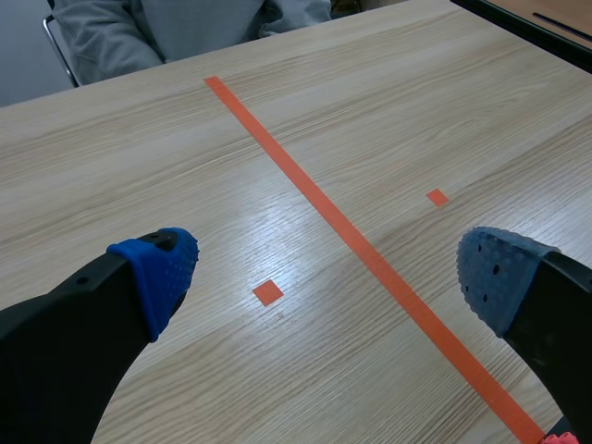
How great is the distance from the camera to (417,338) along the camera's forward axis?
30.6 centimetres

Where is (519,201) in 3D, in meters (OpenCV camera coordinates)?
(0.246, -0.031, 0.404)

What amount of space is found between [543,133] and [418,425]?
0.41 m

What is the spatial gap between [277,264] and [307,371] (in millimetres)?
100

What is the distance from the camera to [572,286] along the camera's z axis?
0.07 metres

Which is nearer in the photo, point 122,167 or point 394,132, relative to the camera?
point 122,167

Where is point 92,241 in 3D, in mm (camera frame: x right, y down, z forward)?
(-197, 12, 344)

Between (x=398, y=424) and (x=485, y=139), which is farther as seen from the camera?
(x=485, y=139)

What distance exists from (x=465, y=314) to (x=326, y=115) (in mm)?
292

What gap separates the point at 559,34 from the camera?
0.61 m

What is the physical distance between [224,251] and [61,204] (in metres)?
0.18

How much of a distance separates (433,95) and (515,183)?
174mm

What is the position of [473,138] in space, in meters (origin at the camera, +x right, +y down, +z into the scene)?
(0.222, -0.116, 0.462)

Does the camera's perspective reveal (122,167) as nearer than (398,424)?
No

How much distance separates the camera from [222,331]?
0.30 metres

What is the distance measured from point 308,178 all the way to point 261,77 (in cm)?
20.2

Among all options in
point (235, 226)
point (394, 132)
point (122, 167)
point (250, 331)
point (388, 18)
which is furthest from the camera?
point (388, 18)

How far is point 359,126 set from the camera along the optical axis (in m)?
0.46

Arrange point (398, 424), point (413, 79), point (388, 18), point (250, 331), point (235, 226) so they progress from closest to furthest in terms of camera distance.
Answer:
point (398, 424), point (250, 331), point (235, 226), point (413, 79), point (388, 18)

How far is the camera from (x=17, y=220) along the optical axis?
1.155ft

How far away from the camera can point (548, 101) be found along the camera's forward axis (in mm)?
518

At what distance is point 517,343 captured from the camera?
0.09m

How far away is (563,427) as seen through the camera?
270mm
